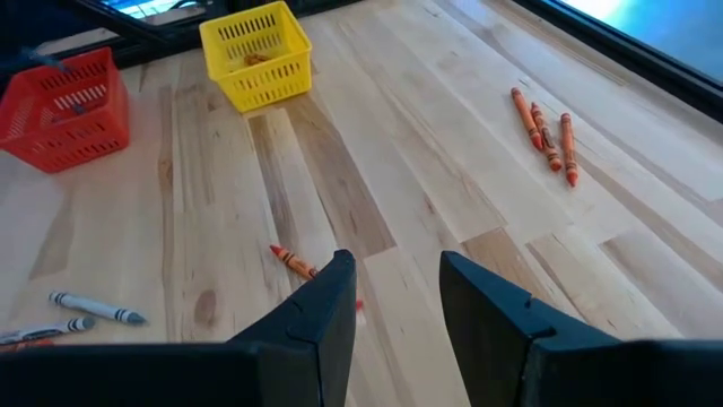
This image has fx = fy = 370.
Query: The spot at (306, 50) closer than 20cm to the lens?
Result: No.
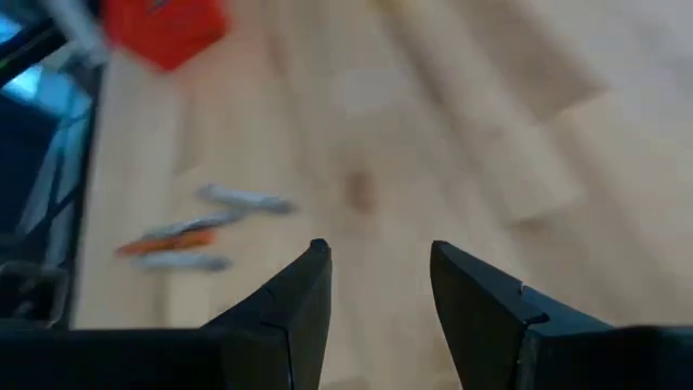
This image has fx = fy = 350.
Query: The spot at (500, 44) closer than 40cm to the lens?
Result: Yes.
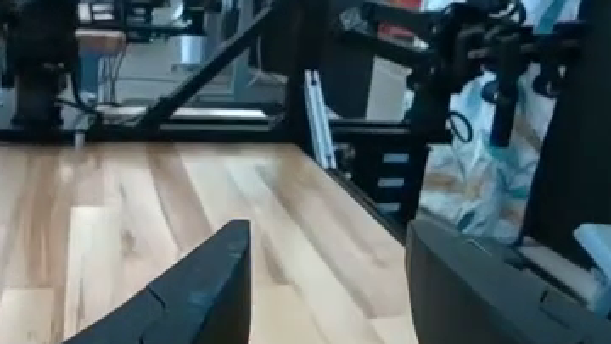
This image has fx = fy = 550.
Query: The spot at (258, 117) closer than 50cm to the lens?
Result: No.
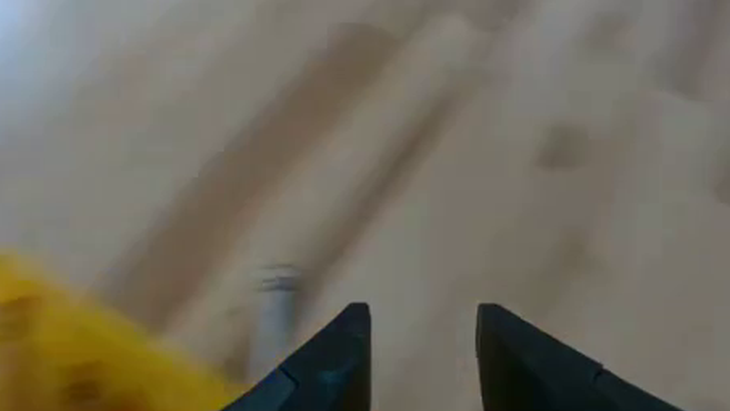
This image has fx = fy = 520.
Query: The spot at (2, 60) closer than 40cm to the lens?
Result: Yes.
